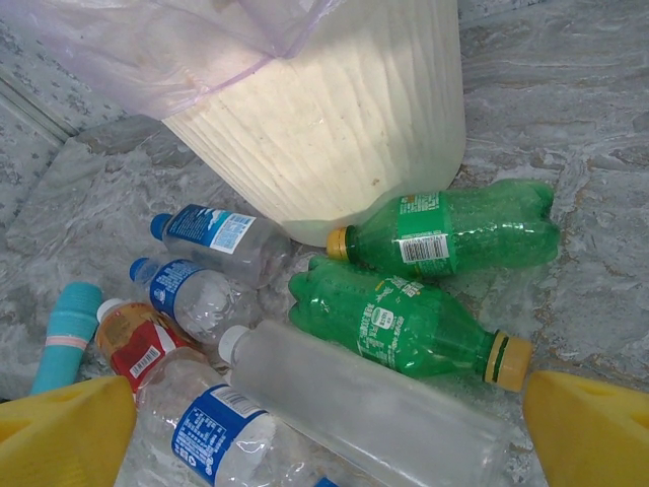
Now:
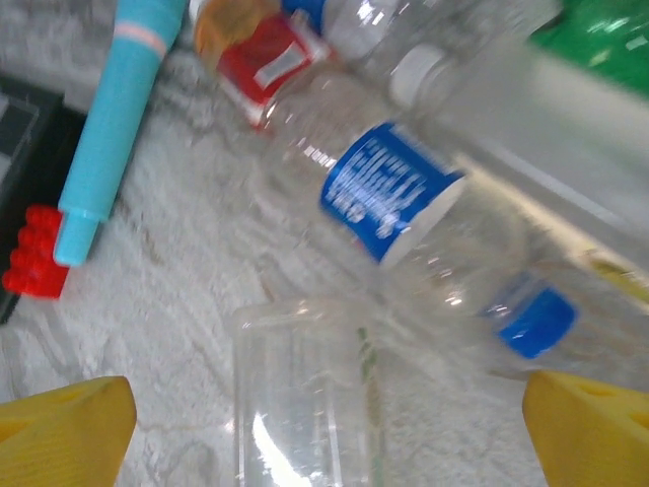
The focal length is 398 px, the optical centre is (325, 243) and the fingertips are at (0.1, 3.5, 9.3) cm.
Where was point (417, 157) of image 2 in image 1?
[226, 410]
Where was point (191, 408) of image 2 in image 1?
out of view
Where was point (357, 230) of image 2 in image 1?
[196, 471]
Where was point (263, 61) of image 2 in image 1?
[134, 360]
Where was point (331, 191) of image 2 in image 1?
[176, 445]
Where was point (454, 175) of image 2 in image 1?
[252, 415]
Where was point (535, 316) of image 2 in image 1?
out of view
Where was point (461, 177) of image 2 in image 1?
[255, 417]
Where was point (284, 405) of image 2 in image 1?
out of view
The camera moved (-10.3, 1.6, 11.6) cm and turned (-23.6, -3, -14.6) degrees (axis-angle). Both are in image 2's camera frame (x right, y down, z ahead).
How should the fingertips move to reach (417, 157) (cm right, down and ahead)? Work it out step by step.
Match in image 1: (226, 410)
Lens distortion: small
Without the rotation = (226, 410) rotated by (23.6, 3, 14.6) degrees = (238, 213)
Disparity in x = 238 - 417 = -179 px
Pixels from centre = 238 - 325 = -87 px
Depth = (focal length * move right - pixels from centre * move ahead) / disparity = (398 * (-10.3) - (-87) * 11.6) / (-179) = (-4099.4 - (-1009.2)) / (-179) = -3090.2 / (-179) = 17.3 cm
Right of the camera = (x - centre x) * depth / focal length = (417 - 325) * 17.3 / 398 = 4.0 cm
Down from the camera = (y - centre y) * depth / focal length = (157 - 243) * 17.3 / 398 = -3.7 cm
Offset = (right, down, depth) - fingertips = (4.0, -3.7, 17.3) - (0.1, 3.5, 9.3) = (3.9, -7.2, 8.0) cm
Is that point where the fingertips would close? no
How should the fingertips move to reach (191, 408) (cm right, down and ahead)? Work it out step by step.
Match in image 1: out of view, so can't triangulate
Depth: about 23.1 cm
Right of the camera = (x - centre x) * depth / focal length = (191 - 325) * 23.1 / 398 = -7.8 cm
Down from the camera = (y - centre y) * depth / focal length = (408 - 243) * 23.1 / 398 = 9.6 cm
Offset = (right, down, depth) - fingertips = (-7.8, 9.6, 23.1) - (0.1, 3.5, 9.3) = (-7.9, 6.1, 13.8) cm
Is that point where the fingertips would close? no
